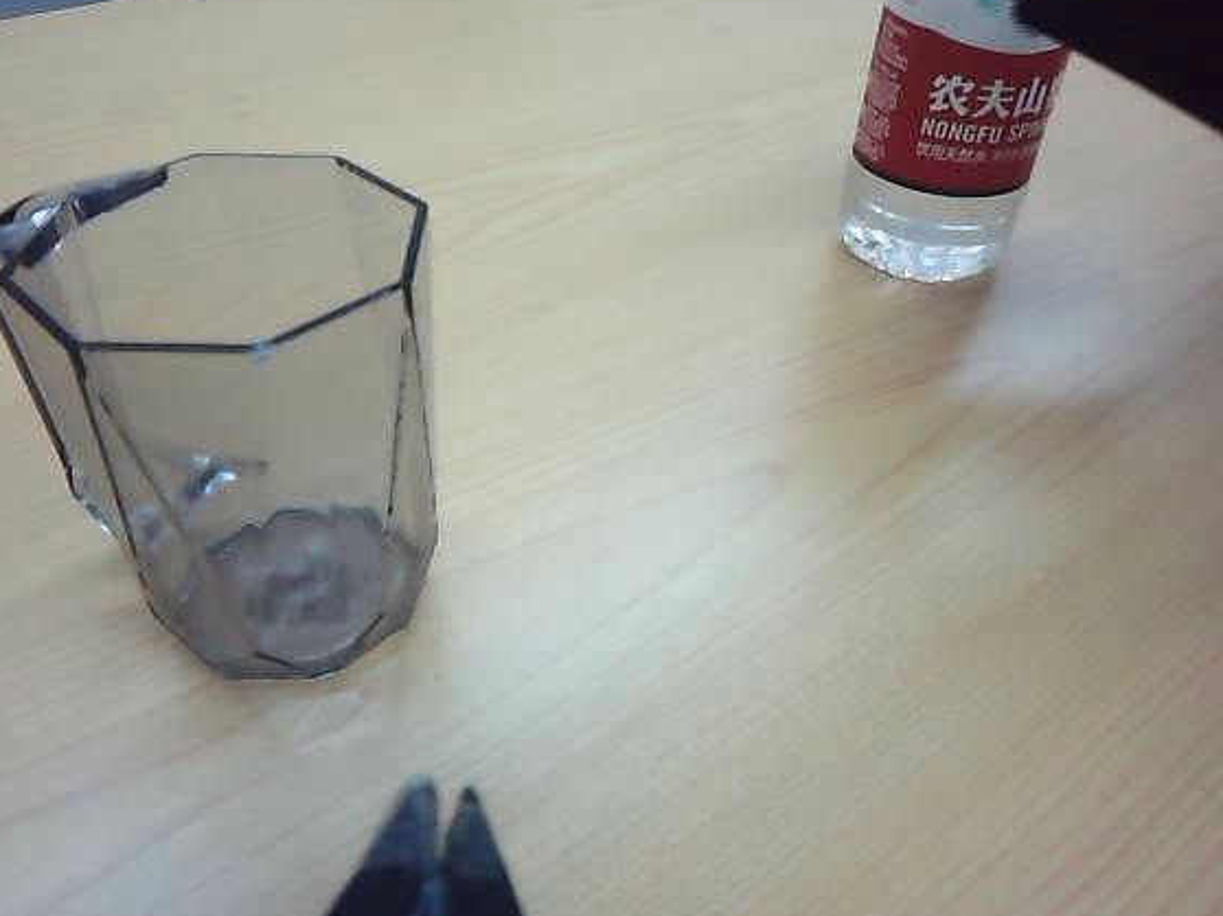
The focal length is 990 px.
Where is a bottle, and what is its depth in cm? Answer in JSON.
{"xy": [963, 82], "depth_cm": 33.1}
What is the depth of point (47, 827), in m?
0.212
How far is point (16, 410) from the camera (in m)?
0.321
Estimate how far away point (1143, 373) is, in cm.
33.4
